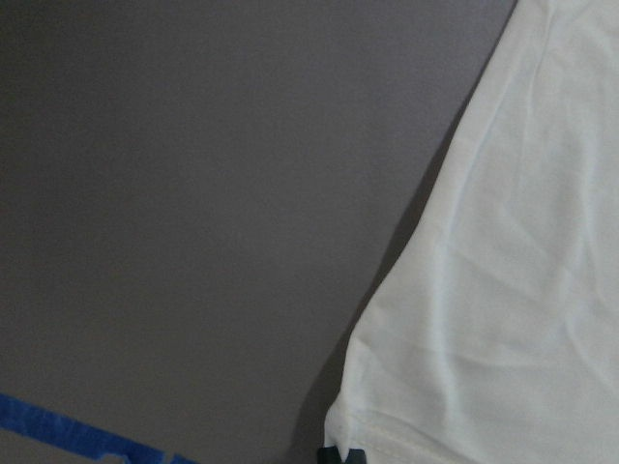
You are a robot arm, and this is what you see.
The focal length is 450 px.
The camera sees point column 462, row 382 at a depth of 16.5 cm.
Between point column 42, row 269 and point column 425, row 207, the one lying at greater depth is point column 425, row 207.
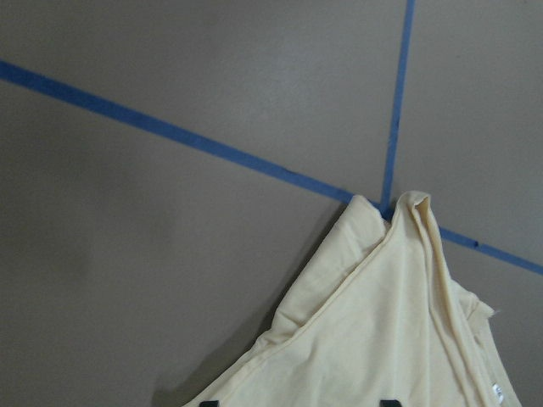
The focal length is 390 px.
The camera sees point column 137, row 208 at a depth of 23.2 cm.
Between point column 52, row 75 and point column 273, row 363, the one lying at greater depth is point column 273, row 363.
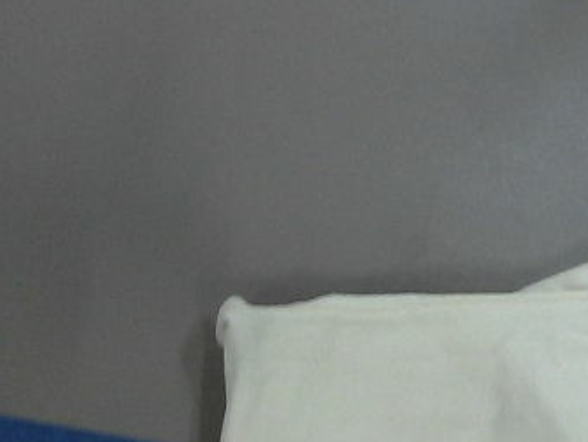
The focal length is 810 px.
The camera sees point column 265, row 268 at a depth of 27.8 cm.
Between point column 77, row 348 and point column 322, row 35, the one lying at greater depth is point column 322, row 35.
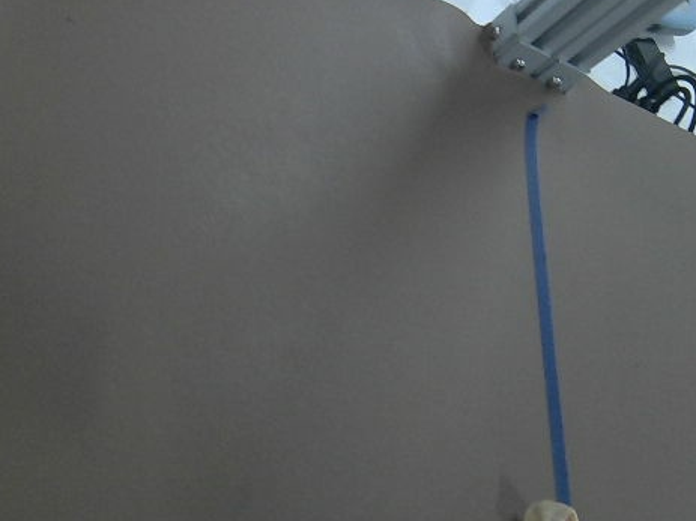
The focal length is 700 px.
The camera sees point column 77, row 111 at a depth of 29.6 cm.
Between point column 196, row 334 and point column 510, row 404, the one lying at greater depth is point column 510, row 404.
